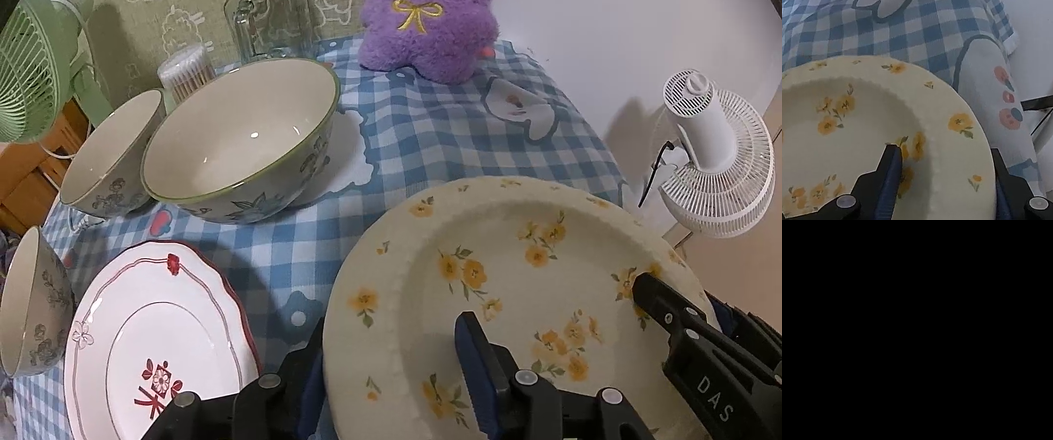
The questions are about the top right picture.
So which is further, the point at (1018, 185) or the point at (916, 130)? The point at (916, 130).
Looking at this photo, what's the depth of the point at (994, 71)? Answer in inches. 6.7 inches.
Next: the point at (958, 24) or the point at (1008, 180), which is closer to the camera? The point at (1008, 180).
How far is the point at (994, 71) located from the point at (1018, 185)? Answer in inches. 3.9 inches.
